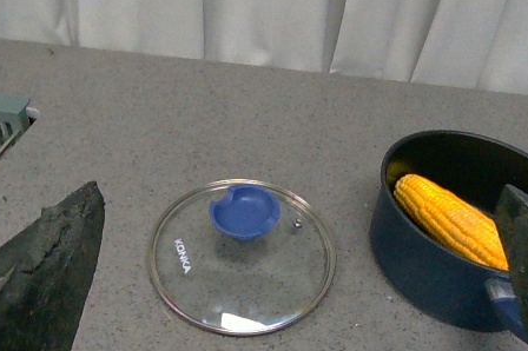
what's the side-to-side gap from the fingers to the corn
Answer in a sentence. In the left-right direction, the corn is displaced from the claw by 0.153m right.
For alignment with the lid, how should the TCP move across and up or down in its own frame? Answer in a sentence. In its own frame, the gripper should go toward the lid by 0.019m left and 0.257m down.
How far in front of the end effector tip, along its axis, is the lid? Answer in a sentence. Only counting the approach direction, the lid is forward of the fingertip plane by 0.227m.
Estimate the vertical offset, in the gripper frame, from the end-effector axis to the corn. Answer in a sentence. In the end effector's frame, the corn's up/down displacement from the approach line is 0.206m down.
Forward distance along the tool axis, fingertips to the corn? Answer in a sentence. The corn lies ahead of the gripper tips, along the gripper axis, by 0.219m.
